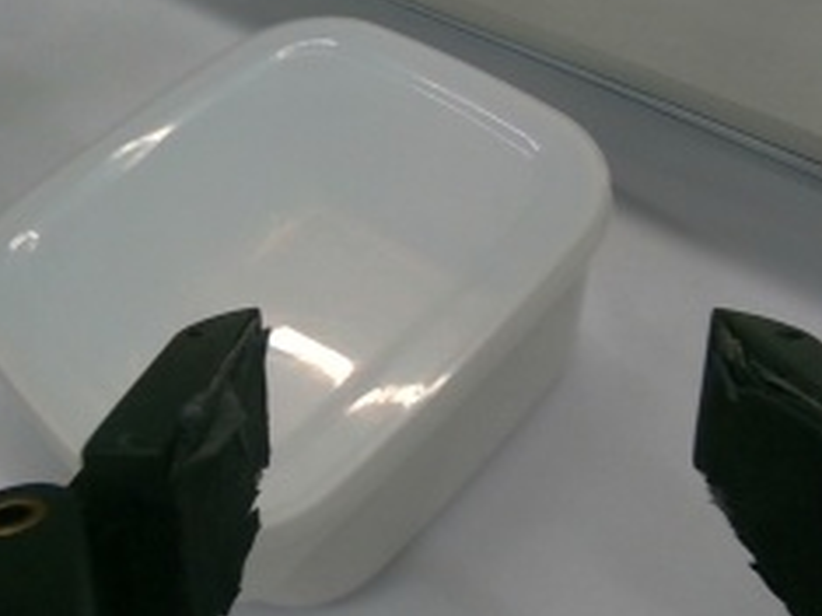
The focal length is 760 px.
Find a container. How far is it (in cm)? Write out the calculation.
Pixel: (344, 190)
Edges: (141, 113), (485, 457)
Apparent size = sqrt((485 - 141)^2 + (457 - 113)^2) = 486 px
Actual size: about 12.3 cm
Depth = focal length * actual size / apparent size = 760 * 12.3 / 486 = 19.2 cm
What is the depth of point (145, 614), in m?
0.07
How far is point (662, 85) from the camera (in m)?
0.25
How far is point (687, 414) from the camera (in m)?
0.20
